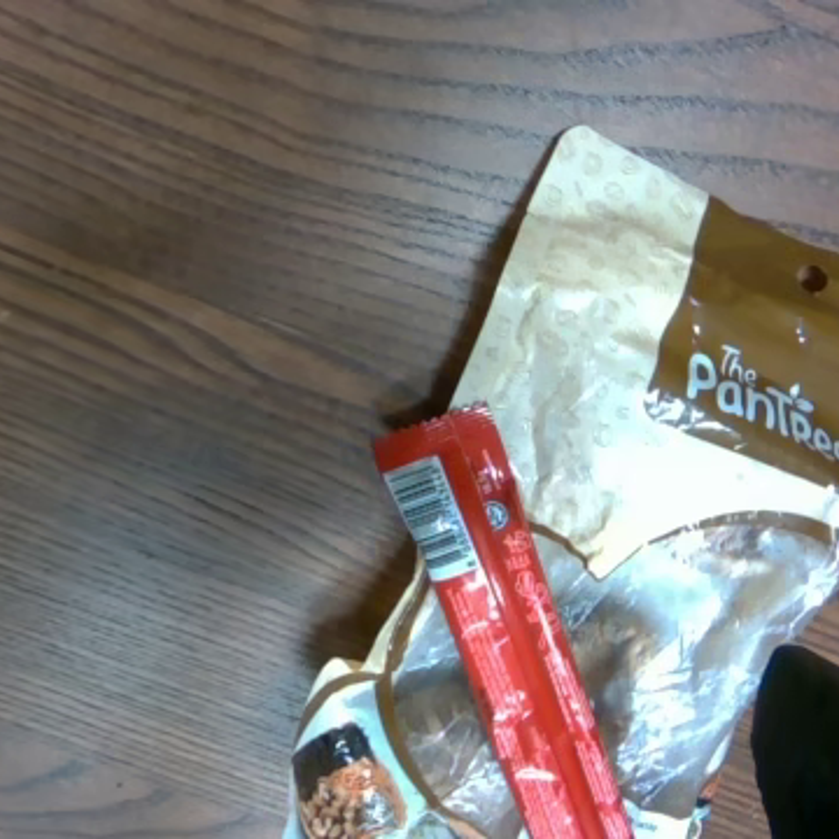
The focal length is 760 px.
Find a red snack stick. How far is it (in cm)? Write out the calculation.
Position in the image: (443, 462)
Edges: (463, 655), (558, 616)
Size in pixels = √((558 - 463)² + (655 - 616)²) = 103 px
Physical size ≈ 2.7 cm
Distance = focal length × physical size / size in pixels = 760 × 2.7 / 103 = 19.9 cm
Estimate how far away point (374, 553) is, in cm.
23.1
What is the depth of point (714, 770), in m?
0.218
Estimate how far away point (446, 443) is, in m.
0.201
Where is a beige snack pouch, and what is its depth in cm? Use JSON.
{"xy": [753, 409], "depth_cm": 19.3}
